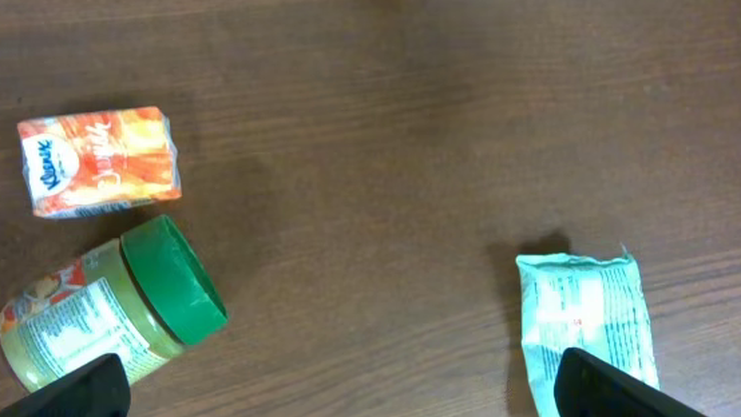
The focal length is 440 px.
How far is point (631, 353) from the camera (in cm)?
25.5
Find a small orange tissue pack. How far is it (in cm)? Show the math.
Location: (98, 155)
Edge pixels: (24, 171), (175, 153)
Span in pixels = sqrt((175 - 24)^2 + (171 - 153)^2) = 152 px
Actual span: about 7.9 cm
Depth = focal length * actual span / span in pixels = 440 * 7.9 / 152 = 22.9 cm
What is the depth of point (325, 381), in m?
0.263
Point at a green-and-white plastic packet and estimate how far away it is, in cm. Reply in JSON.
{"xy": [582, 297], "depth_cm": 26.3}
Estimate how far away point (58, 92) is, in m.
0.265
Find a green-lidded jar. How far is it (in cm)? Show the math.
Location: (127, 304)
Edge pixels: (75, 261), (141, 377)
Span in pixels = sqrt((141 - 75)^2 + (377 - 261)^2) = 133 px
Actual span: about 6.2 cm
Depth = focal length * actual span / span in pixels = 440 * 6.2 / 133 = 20.5 cm
